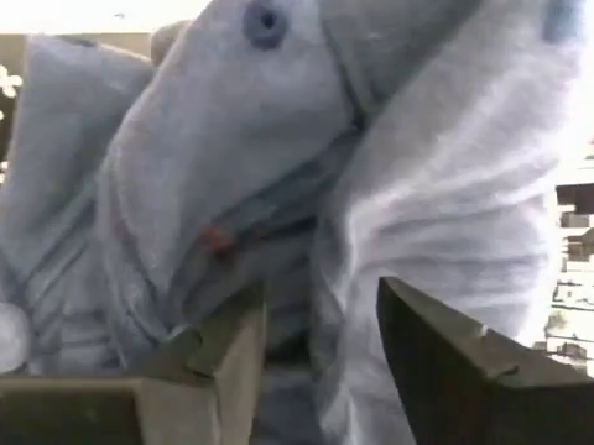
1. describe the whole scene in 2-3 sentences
Folded, wrinkled grey-blue fabric fills most of the view, with a round dark blue spot near the top and a small reddish spot near the middle. Two dark gripper fingers reach in from the bottom. The background is mostly hidden, with a bright, overexposed area and some blurry clutter along the right edge.
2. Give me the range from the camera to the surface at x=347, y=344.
Approximately 10.2 centimetres.
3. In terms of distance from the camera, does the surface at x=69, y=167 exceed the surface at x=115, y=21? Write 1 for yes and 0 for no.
0
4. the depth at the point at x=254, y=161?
Approximately 9.6 centimetres.
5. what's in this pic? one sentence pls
A close-up from a gripper camera of rumpled grey-blue fabric, with the two dark gripper fingers in front of it.
